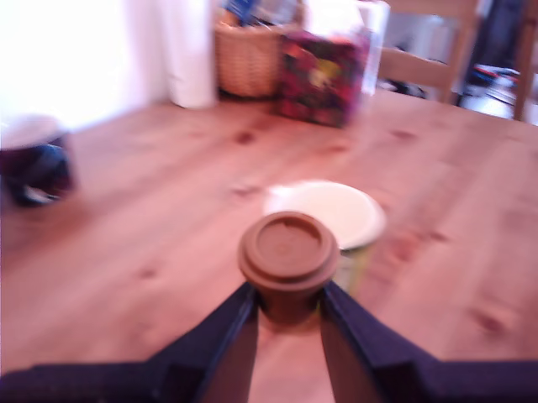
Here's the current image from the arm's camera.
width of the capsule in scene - 1.1 in.
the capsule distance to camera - 4.4 in.
